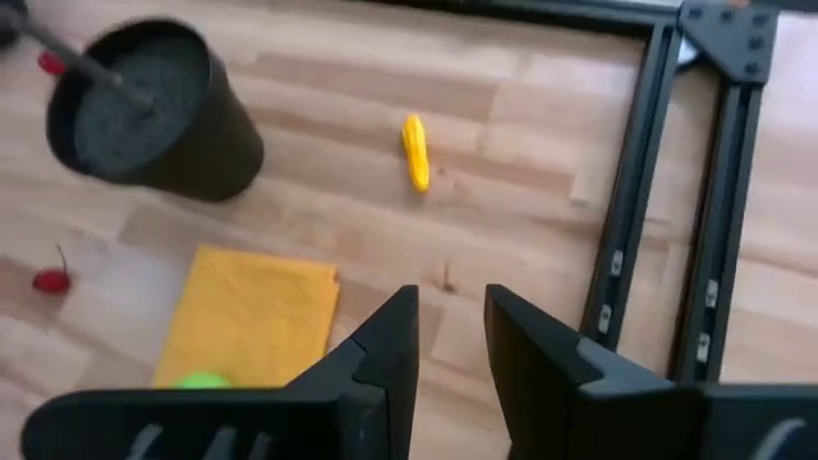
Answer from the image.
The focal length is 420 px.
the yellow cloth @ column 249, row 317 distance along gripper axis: 6.5 inches.
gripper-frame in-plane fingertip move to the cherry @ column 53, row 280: Left: 12.3 inches and down: 4.0 inches.
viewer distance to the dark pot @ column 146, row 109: 10.9 inches.
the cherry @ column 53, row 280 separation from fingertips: 15.2 inches.
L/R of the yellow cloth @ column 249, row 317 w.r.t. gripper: Left.
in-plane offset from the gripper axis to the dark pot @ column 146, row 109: Left: 7.6 inches and up: 1.4 inches.
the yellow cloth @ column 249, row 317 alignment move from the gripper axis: Left: 5.3 inches and down: 4.3 inches.
